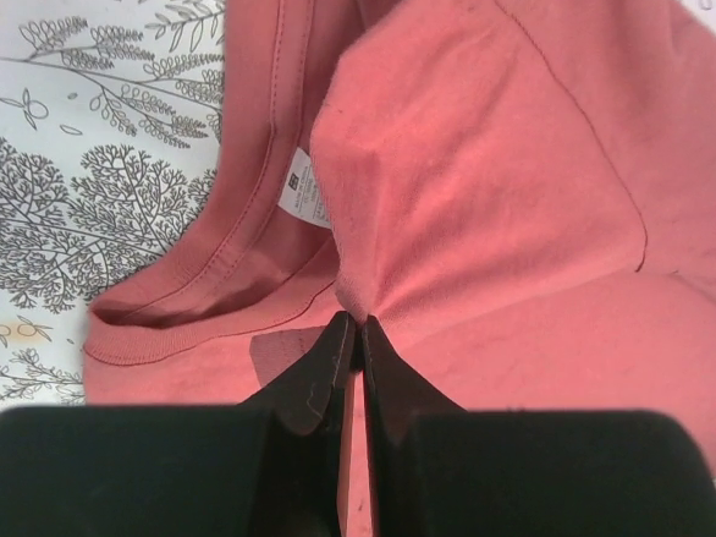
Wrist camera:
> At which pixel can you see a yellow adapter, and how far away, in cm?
I can't tell, because I don't see any yellow adapter.
> Locate the white neck label and estimate the distance from the camera (cm).
x=306, y=190, 18.8 centimetres
